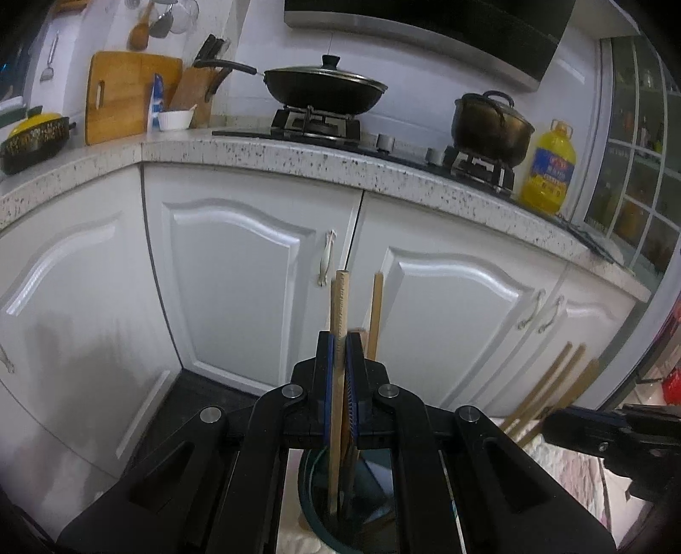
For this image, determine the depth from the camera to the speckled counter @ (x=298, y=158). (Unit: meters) 0.343
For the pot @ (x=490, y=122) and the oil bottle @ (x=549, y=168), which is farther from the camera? oil bottle
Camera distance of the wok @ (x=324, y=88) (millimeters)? 462
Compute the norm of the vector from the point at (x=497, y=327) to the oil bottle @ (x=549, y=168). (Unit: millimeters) 626
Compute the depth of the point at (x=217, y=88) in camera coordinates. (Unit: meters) 0.614
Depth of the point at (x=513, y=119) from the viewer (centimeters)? 42.2
